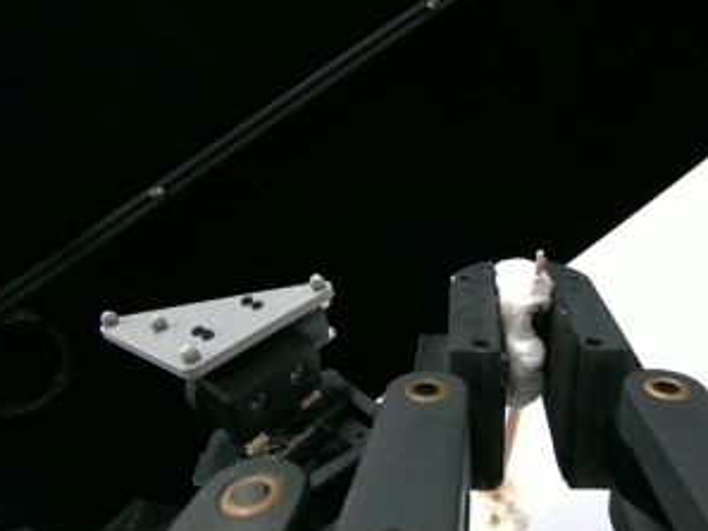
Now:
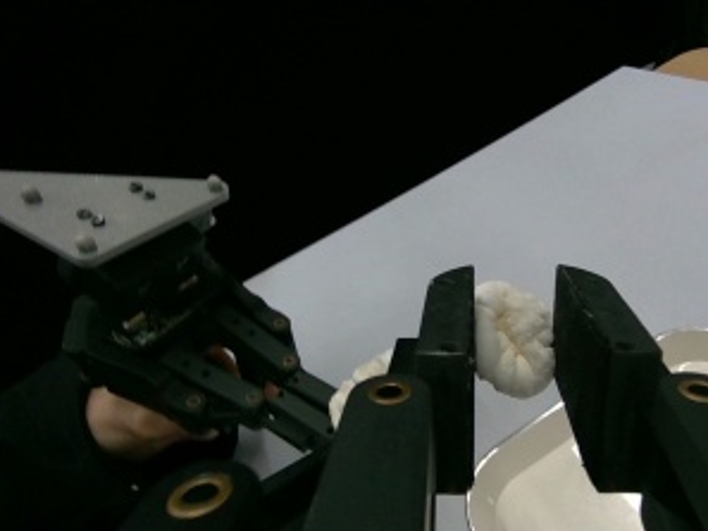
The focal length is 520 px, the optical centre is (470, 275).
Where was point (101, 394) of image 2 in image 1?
hidden
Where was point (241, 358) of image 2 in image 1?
hidden
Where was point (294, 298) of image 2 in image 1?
hidden
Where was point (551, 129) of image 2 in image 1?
[677, 203]
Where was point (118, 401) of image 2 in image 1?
hidden
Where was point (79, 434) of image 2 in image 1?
out of view
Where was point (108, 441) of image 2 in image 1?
out of view
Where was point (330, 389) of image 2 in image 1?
hidden
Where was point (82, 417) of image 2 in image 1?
hidden
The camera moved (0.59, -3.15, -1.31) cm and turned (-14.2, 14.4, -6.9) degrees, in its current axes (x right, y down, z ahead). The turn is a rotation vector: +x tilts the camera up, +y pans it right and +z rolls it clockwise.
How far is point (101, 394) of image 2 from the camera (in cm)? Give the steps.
Match in image 1: hidden, so can't triangulate
Estimated depth ≈ 24.9 cm
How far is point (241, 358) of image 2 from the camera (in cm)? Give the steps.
Match in image 1: hidden, so can't triangulate
Estimated depth ≈ 23.6 cm
